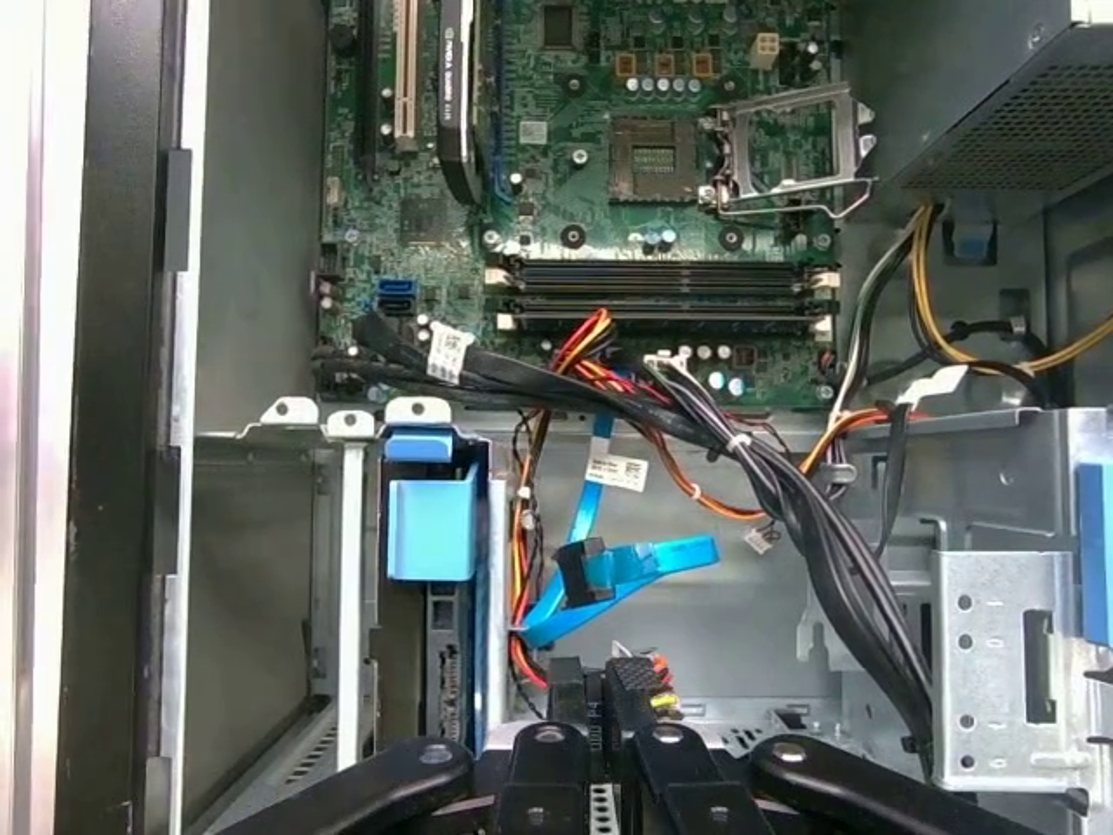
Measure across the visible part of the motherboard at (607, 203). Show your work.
Actual span ≈ 22.6 cm
Edges: (324, 201), (810, 205)
Span in the image = √((810 - 324)² + (205 - 201)²) = 486 px
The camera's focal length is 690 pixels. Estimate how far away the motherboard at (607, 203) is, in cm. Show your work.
Distance = focal length · actual span / span in the image = 690 · 22.6 / 486 = 32.1 cm
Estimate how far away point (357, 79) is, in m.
0.326
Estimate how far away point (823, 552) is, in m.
0.224
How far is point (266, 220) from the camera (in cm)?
26.1
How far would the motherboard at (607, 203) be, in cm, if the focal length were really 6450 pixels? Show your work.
Distance = focal length · actual span / span in the image = 6450 · 22.6 / 486 = 299.9 cm
